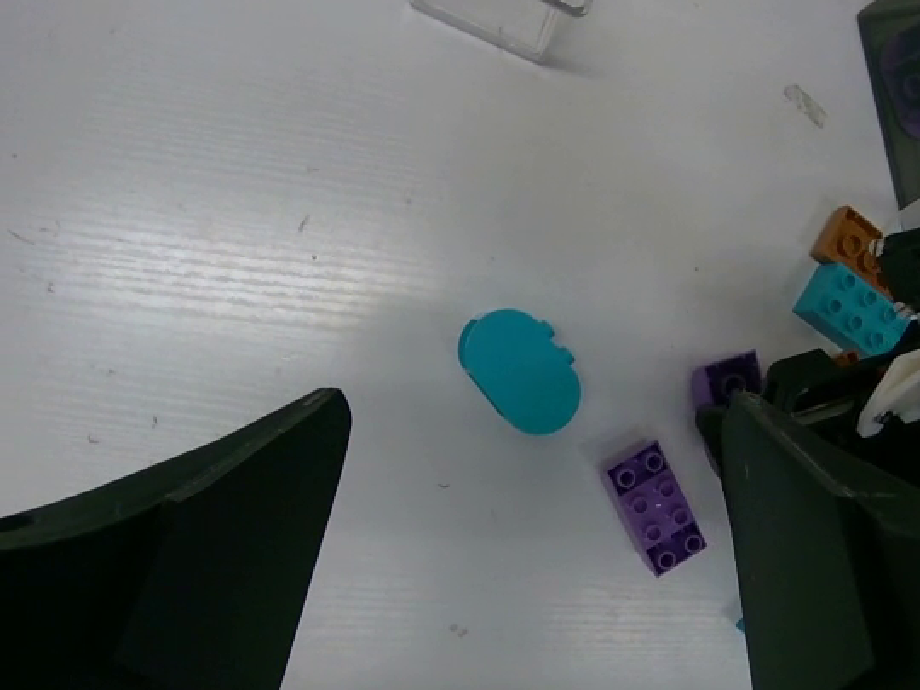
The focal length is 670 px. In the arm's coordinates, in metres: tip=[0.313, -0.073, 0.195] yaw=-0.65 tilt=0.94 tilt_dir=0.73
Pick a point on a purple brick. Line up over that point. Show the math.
Purple brick: at (656, 506)
Where the gripper would land: (437, 377)
Offset right in the picture ≈ 0.108 m
Offset up in the picture ≈ -0.064 m
Picture right, in the arm's axes = (cos(yaw), sin(yaw)) = (cos(-0.65), sin(-0.65)) = (0.796, -0.605)
Picture up, in the arm's axes = (-sin(yaw), cos(yaw)) = (0.605, 0.796)
Move = offset right * picture right + offset up * picture up = 0.108 * (0.796, -0.605) + (-0.064) * (0.605, 0.796) = (0.047, -0.116) m
New position = tip + move = (0.313, -0.073) + (0.047, -0.116) = (0.360, -0.189) m
Distance to move = sqrt(0.047^2 + (-0.116)^2) = 0.125 m
Lined up before moving (within 0.02 m)? 0.125 >= 0.02, so no
